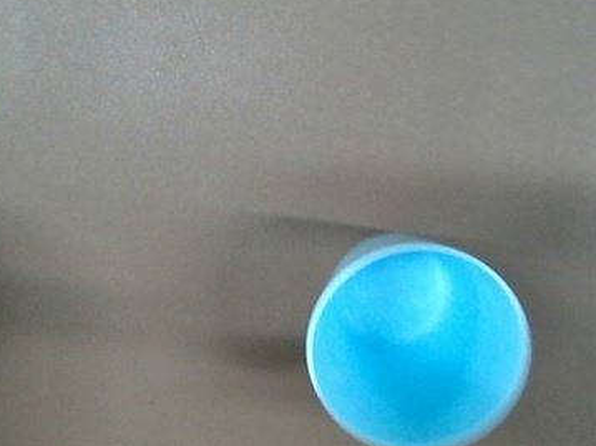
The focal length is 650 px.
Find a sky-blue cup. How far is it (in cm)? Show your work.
Position in the image: (419, 335)
Endpoints: (319, 300), (517, 399)
Span in the image = √((517 - 319)² + (399 - 300)²) = 221 px
Physical span ≈ 9.3 cm
Distance from the camera = focal length · physical span / span in the image = 650 · 9.3 / 221 = 27.4 cm
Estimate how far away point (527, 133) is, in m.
0.29
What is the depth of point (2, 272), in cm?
31.3
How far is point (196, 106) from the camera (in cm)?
29.1
